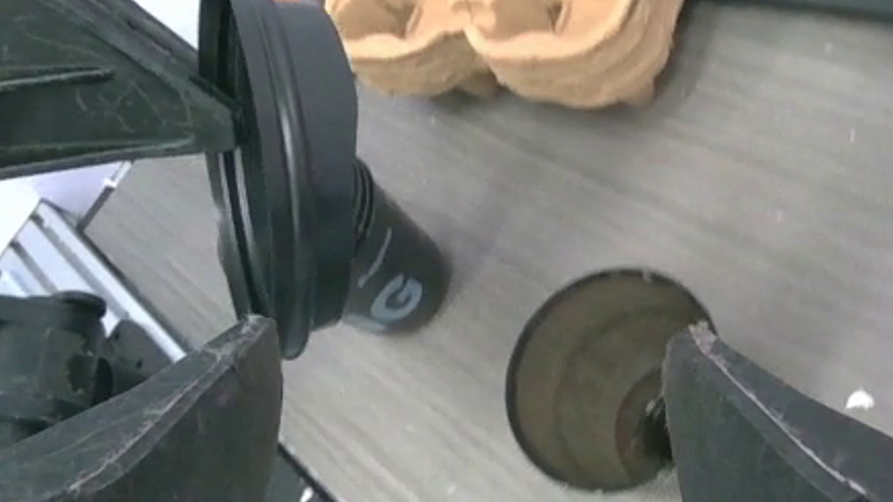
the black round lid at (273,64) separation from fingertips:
7.1 cm.
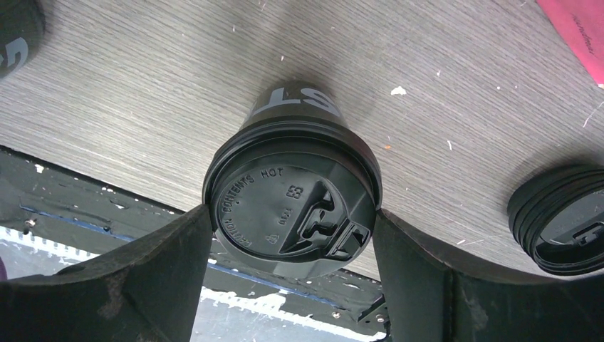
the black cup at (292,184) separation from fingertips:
2.4 cm.
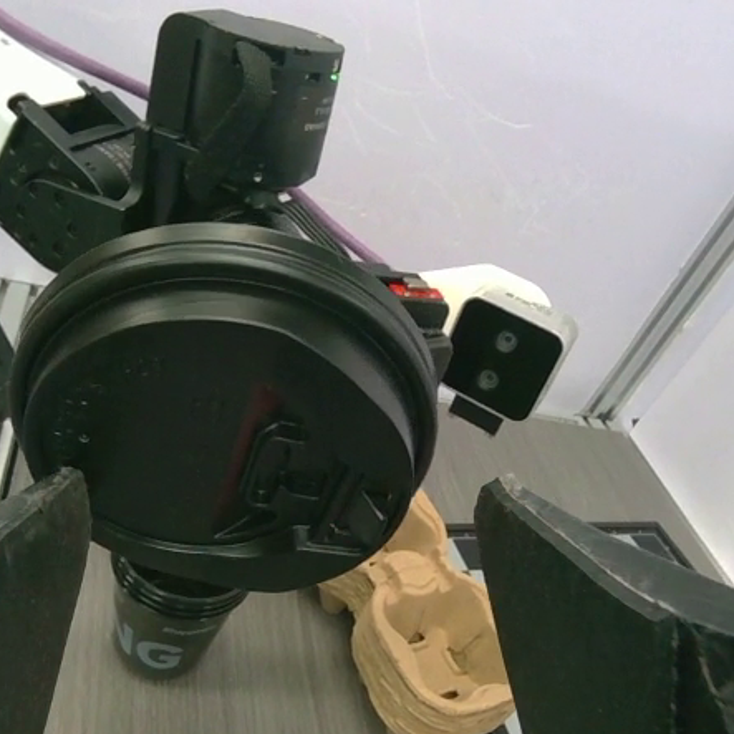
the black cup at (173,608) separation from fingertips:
27.4 cm.
